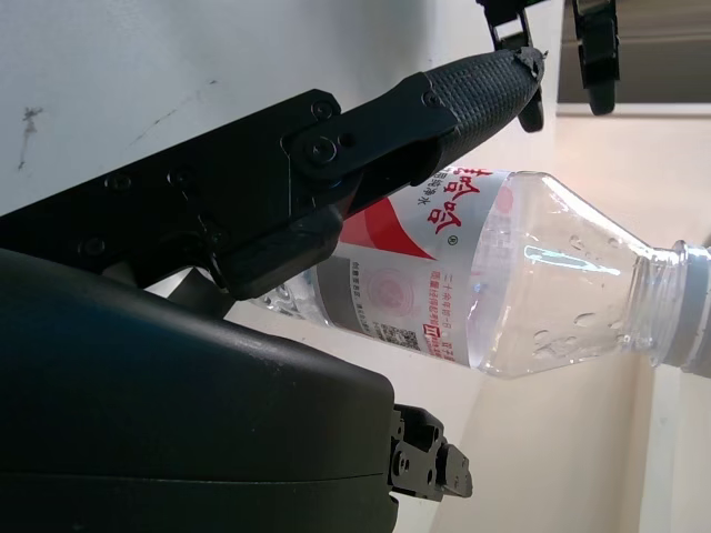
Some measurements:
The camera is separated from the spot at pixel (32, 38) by 11.1 cm.
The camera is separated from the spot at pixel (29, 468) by 4.6 cm.
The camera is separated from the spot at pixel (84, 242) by 6.7 cm.
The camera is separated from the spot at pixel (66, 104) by 12.0 cm.
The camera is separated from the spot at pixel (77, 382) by 4.9 cm.
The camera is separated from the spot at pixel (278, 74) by 18.9 cm.
